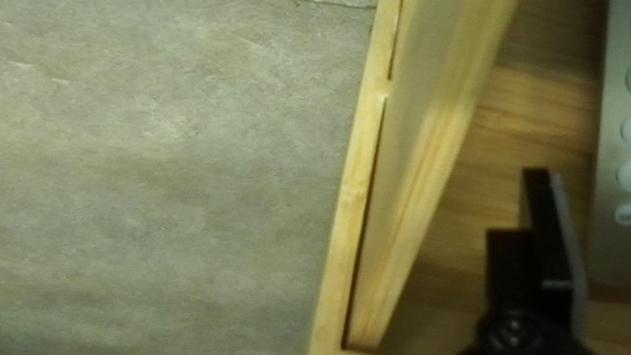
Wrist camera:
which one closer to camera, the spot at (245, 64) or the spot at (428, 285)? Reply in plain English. Between the spot at (428, 285) and the spot at (245, 64), the nearer to the camera turns out to be the spot at (428, 285).
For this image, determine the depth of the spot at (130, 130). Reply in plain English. The spot at (130, 130) lies at roughly 34.7 cm from the camera.
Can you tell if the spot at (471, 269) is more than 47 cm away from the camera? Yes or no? no
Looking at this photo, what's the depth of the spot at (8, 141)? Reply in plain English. The range from the camera to the spot at (8, 141) is 36.8 cm.
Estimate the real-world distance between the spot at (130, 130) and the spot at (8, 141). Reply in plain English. The direct distance between the spot at (130, 130) and the spot at (8, 141) works out to 6.0 cm.
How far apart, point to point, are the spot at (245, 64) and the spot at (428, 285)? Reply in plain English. A straight line from the spot at (245, 64) to the spot at (428, 285) would be 14.9 cm long.
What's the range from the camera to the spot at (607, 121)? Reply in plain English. The distance between the camera and the spot at (607, 121) comes out to 14.5 cm.
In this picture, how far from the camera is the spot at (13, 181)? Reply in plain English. From where the picture was taken, the spot at (13, 181) is about 39.0 cm away.
